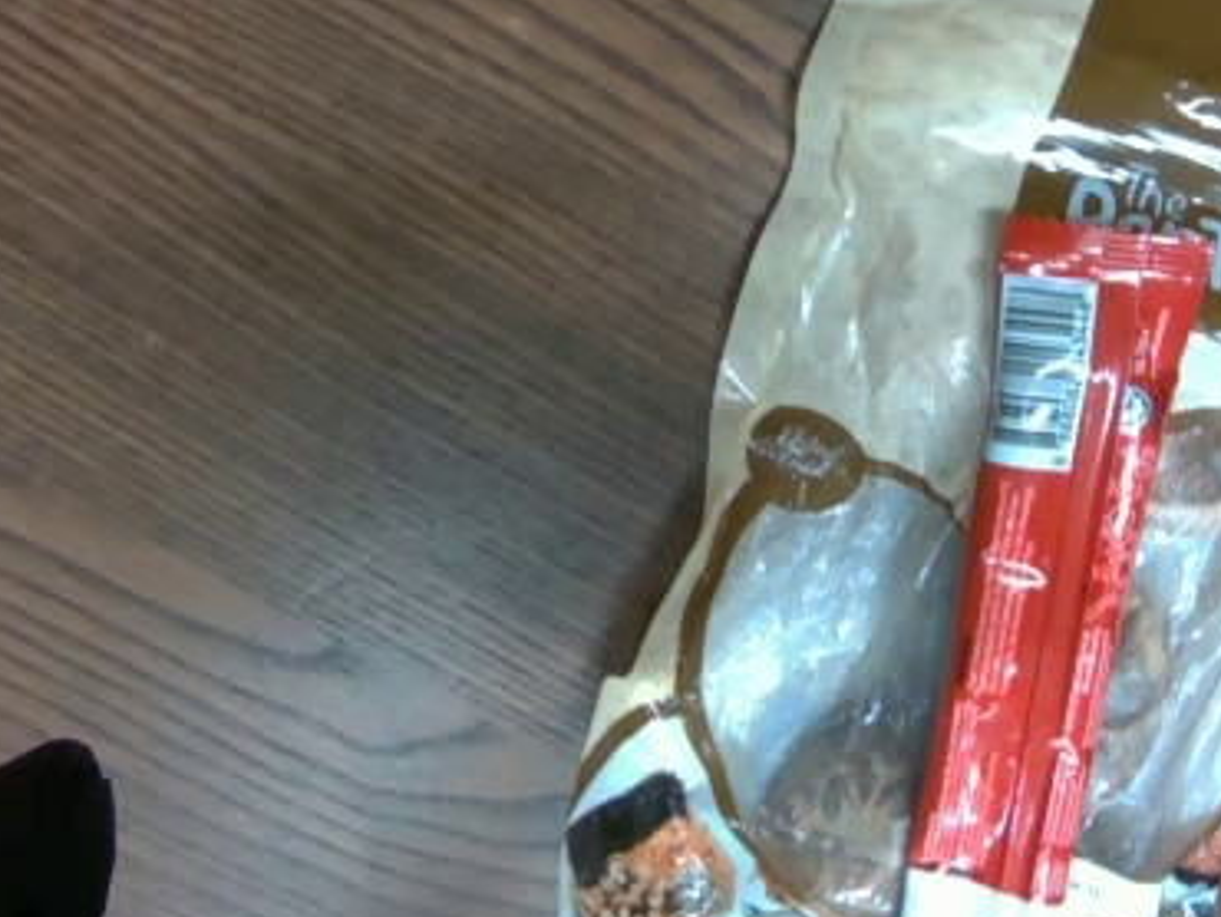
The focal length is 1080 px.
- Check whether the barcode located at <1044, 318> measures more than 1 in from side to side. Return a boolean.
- False
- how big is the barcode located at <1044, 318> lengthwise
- The true length of the barcode located at <1044, 318>, not its pixel size, is 1.2 in.
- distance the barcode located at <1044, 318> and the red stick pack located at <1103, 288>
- The distance of the barcode located at <1044, 318> from the red stick pack located at <1103, 288> is about 0.4 in.
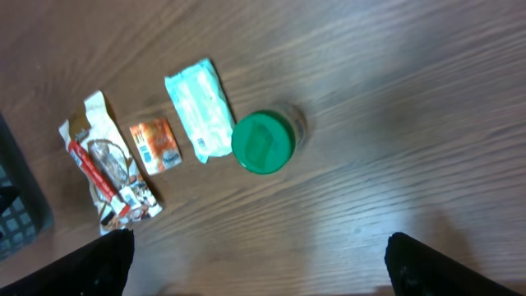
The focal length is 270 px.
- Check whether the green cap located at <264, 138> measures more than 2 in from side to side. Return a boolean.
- True
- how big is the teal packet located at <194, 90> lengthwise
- The true length of the teal packet located at <194, 90>, not its pixel size, is 5.0 in.
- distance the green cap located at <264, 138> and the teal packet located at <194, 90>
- The distance of the green cap located at <264, 138> from the teal packet located at <194, 90> is about 5.5 in.
